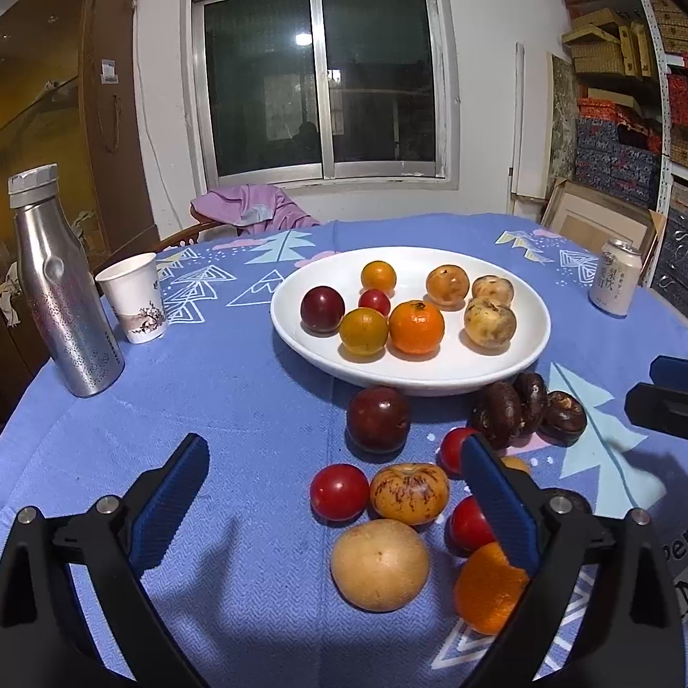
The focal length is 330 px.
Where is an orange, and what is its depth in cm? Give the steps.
Pixel: (416, 323)
Opposite edges: (389, 327), (444, 327)
Apparent size = 444 − 389 = 55 px
Real size ≈ 4.3 cm
Distance = focal length × real size / apparent size = 330 × 4.3 / 55 = 25.8 cm
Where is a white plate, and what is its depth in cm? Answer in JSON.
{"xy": [460, 369], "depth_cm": 23.9}
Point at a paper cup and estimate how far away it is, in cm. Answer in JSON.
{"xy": [128, 282], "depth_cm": 27.3}
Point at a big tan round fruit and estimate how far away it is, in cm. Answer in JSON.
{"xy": [378, 560], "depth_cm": 11.3}
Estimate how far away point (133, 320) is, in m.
0.296
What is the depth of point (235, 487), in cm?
17.8
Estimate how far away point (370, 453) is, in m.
0.195
